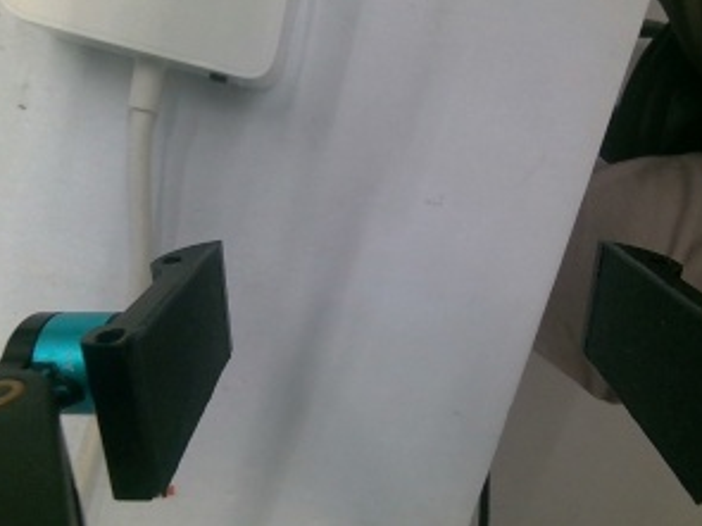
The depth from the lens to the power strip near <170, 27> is 16.3 cm.
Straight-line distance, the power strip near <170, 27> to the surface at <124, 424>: 13.3 cm.
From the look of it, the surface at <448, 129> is 20.5 cm from the camera.
